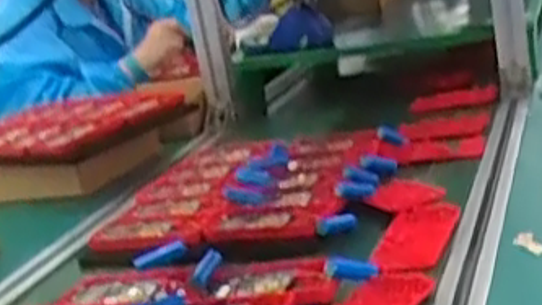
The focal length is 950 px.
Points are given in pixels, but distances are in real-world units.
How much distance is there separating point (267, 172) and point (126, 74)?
2.521 feet

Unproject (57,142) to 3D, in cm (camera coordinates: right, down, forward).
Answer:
(-26.6, -1.2, 119.9)

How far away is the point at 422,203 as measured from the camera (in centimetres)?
89.5

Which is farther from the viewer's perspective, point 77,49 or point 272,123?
point 77,49

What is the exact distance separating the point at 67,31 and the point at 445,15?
1274 mm

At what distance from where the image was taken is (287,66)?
61.89 inches

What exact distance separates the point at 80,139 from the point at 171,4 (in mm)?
840

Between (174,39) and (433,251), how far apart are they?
1.075 m

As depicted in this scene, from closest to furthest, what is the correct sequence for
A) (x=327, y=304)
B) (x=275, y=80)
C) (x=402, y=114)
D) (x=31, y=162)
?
1. (x=327, y=304)
2. (x=31, y=162)
3. (x=402, y=114)
4. (x=275, y=80)

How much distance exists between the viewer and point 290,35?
155.8cm

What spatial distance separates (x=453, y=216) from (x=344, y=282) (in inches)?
6.71

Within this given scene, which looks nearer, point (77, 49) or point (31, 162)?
point (31, 162)

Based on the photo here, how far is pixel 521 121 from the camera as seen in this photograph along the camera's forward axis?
117.9cm

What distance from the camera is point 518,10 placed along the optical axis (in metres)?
1.271

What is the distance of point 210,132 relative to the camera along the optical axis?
1.471 m

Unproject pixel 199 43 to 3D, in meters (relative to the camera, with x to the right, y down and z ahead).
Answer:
(-0.108, -0.165, 1.452)

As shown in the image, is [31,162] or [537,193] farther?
[31,162]

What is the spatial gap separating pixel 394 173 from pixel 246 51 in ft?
2.028

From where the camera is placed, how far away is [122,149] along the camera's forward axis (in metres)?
1.294

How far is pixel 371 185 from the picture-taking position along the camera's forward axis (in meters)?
0.985

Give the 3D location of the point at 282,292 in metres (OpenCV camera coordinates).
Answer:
(0.009, 0.111, 0.752)

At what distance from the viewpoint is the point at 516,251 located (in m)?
0.766

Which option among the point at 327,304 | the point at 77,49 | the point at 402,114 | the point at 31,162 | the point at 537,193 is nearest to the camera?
the point at 327,304
